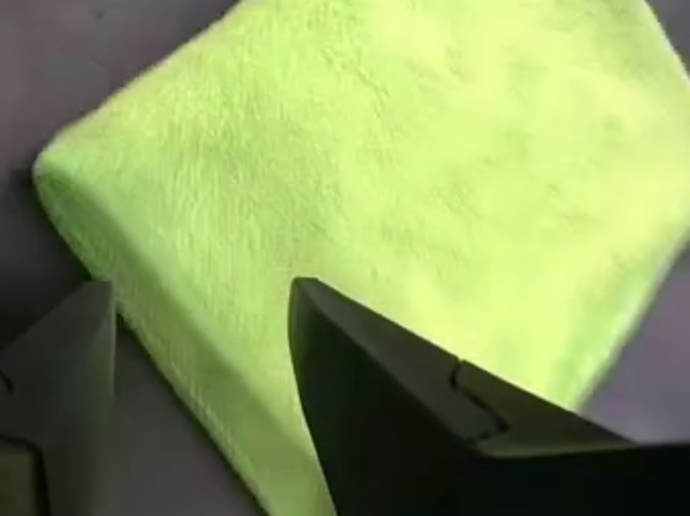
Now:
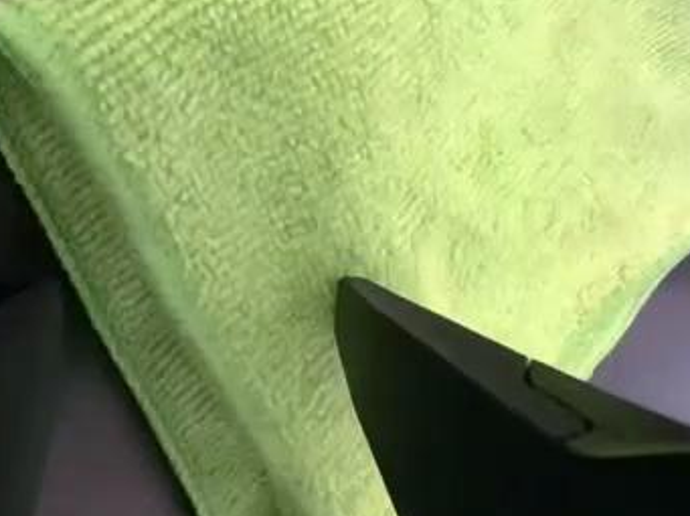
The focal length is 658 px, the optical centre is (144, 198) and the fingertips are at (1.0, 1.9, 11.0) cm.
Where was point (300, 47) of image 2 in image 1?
[275, 141]
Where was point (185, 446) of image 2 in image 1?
[244, 447]
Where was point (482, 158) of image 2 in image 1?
[451, 190]
